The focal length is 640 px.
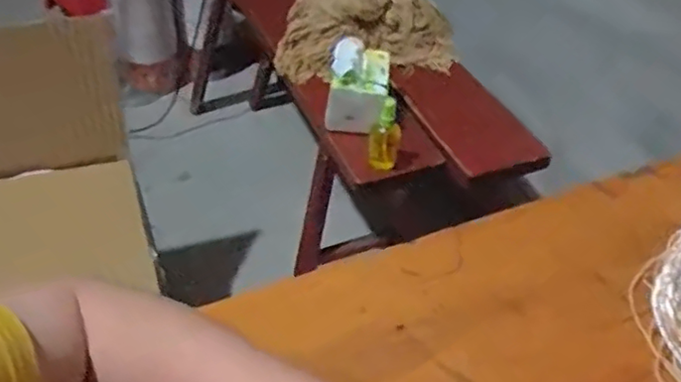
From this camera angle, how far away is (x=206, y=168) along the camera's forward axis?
1780 millimetres

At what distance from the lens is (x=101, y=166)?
1.038 meters

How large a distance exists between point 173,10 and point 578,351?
5.014ft

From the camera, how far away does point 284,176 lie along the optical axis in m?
1.779

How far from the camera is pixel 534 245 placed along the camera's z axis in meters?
0.594

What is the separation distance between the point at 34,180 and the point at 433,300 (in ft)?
2.465

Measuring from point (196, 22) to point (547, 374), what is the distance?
1510 mm

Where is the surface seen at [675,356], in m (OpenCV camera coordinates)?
(0.273, 0.135, 0.533)

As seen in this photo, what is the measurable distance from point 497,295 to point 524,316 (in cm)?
2.7

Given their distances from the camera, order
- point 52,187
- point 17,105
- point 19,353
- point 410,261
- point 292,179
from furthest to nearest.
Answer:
1. point 292,179
2. point 52,187
3. point 17,105
4. point 410,261
5. point 19,353

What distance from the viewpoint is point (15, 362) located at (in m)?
0.294

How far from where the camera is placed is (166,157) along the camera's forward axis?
175.1cm

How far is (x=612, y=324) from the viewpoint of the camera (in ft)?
1.815

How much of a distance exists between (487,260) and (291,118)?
1.359m

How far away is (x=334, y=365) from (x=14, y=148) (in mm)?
748

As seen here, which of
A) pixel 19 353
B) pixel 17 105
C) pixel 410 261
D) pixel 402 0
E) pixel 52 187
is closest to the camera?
pixel 19 353

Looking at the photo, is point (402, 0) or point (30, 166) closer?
point (30, 166)

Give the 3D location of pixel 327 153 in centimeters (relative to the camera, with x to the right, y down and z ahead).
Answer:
(-2.4, -6.6, 111.0)

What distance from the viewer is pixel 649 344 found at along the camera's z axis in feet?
1.782

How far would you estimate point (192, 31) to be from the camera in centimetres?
179.7

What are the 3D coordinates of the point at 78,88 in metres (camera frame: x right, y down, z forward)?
(-0.395, -0.154, 0.944)

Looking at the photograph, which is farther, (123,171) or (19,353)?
(123,171)

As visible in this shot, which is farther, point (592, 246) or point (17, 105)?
point (17, 105)
